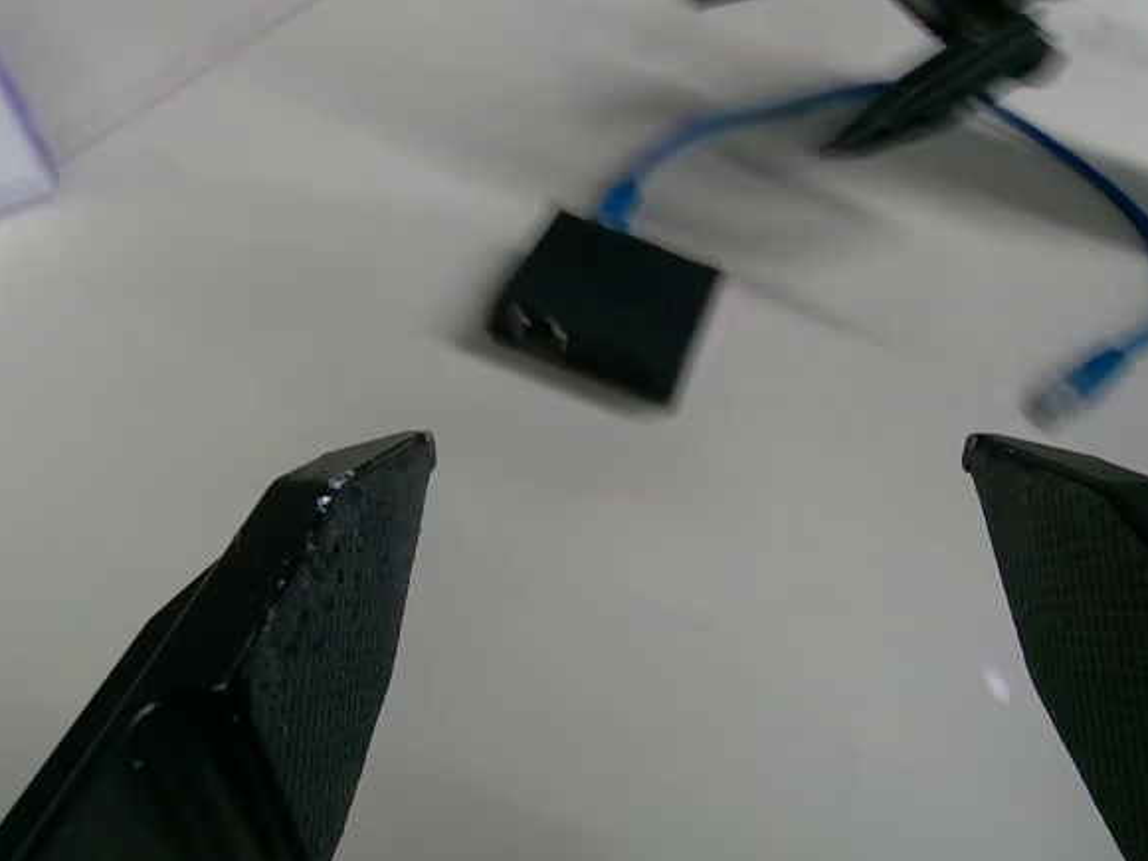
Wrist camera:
Tell me the width of the small black box near (600, 303) in the real world.
Approximately 5.0 centimeters.
